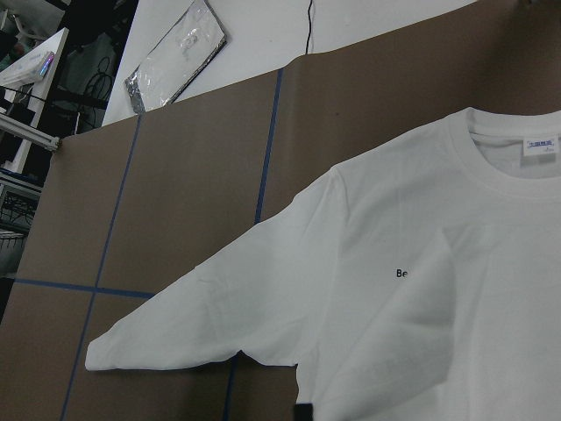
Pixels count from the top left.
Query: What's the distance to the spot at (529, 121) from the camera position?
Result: About 43.3cm
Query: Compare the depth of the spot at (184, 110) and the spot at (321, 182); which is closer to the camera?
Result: The spot at (321, 182)
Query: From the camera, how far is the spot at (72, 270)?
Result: About 89.6cm
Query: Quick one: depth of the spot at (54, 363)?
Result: About 82.2cm
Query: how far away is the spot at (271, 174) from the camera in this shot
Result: About 63.1cm
